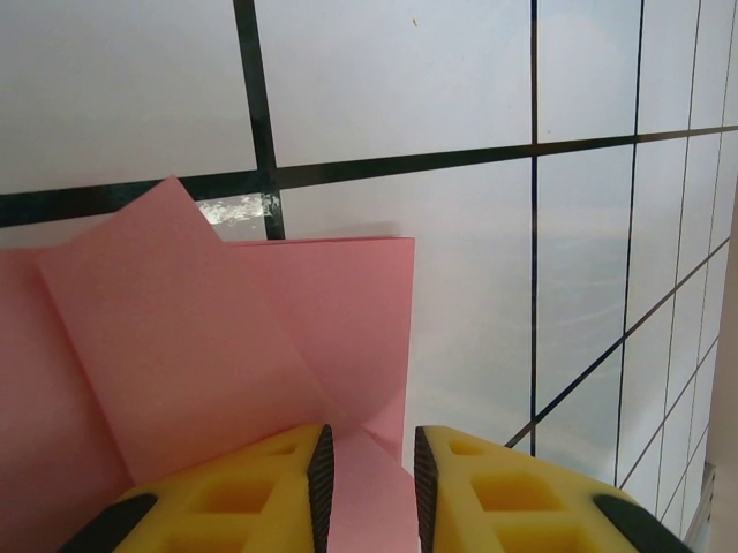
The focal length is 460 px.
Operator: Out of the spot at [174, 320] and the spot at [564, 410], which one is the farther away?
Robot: The more distant is the spot at [564, 410].
